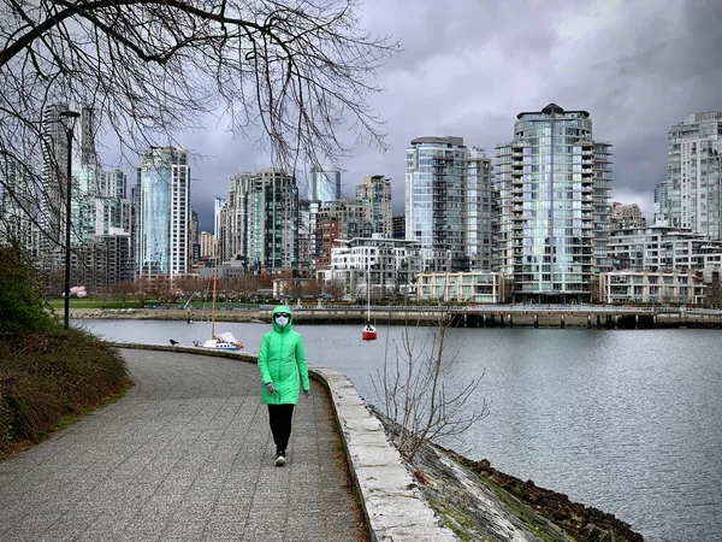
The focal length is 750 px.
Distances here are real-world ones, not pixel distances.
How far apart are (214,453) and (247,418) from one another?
9.21ft

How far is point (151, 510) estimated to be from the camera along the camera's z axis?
6359 millimetres

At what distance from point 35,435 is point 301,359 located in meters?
4.05

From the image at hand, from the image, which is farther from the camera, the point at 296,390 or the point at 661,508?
the point at 661,508

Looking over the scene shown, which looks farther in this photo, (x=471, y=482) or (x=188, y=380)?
(x=188, y=380)

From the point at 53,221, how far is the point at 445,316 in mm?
5562

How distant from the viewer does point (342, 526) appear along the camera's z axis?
5.92m

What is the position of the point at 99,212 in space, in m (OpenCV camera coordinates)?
(-3.93, -0.88, 11.22)

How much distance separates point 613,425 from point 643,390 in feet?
39.3

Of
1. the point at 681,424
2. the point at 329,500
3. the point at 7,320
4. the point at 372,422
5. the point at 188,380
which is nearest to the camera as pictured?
the point at 329,500

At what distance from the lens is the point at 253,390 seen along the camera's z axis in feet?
51.3

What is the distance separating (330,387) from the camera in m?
14.3

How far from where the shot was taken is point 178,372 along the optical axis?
19.7m

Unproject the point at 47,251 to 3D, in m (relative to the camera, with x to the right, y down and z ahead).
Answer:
(-4.60, -0.29, 10.95)

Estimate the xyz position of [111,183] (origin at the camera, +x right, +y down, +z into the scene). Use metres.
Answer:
(-3.61, -1.26, 10.79)

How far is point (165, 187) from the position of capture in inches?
385

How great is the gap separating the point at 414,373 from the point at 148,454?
101 ft

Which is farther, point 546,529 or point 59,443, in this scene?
point 546,529

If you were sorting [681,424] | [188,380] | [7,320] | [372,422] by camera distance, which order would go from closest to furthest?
[372,422]
[7,320]
[188,380]
[681,424]

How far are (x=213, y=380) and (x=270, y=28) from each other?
1134 cm

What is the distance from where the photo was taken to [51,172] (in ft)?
31.7

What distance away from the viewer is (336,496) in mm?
6824

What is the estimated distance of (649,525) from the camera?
52.5 ft
